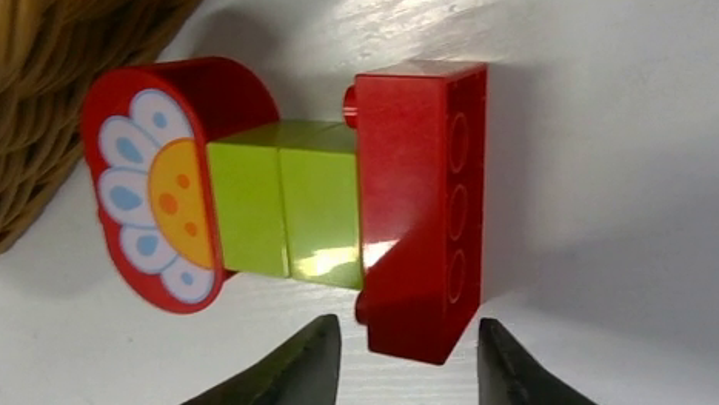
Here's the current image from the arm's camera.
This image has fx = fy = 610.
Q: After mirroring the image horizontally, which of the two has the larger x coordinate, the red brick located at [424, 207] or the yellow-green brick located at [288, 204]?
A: the yellow-green brick
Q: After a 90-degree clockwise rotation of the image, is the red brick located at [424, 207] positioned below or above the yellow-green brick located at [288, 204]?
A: below
